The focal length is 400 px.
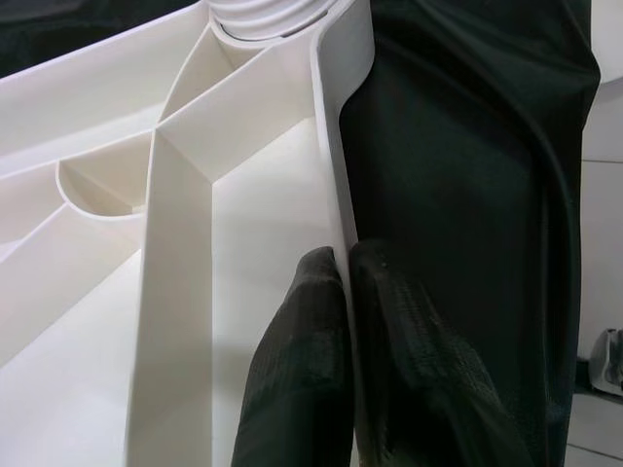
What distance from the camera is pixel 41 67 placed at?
0.173m

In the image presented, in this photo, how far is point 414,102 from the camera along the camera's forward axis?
0.452 feet

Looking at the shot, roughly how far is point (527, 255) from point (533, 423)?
0.142 feet

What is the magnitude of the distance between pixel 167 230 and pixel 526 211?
11.2 centimetres

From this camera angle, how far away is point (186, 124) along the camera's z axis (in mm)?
145

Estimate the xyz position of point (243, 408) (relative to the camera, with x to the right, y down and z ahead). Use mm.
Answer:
(-11, 28, 63)

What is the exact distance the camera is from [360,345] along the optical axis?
7.8 centimetres

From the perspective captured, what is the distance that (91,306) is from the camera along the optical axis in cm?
15.6

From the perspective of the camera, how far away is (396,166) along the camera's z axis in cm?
13.2

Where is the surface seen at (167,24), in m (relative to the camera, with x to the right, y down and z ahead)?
(-0.061, -0.087, 0.164)

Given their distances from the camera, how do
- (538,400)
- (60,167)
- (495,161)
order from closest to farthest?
1. (538,400)
2. (495,161)
3. (60,167)

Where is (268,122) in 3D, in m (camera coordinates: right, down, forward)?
(-0.018, -0.041, 0.148)

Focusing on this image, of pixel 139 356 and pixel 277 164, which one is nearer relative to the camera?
pixel 139 356

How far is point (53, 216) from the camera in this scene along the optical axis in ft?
0.456

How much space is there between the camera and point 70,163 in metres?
0.160

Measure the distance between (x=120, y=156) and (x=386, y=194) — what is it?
0.347 feet

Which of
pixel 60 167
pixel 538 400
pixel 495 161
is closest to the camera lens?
pixel 538 400

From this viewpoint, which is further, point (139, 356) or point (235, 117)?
point (235, 117)

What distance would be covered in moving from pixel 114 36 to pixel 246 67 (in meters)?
0.079

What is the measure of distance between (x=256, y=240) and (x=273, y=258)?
1.2 centimetres

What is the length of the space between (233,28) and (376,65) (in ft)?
0.176

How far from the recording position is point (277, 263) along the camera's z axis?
0.125 m
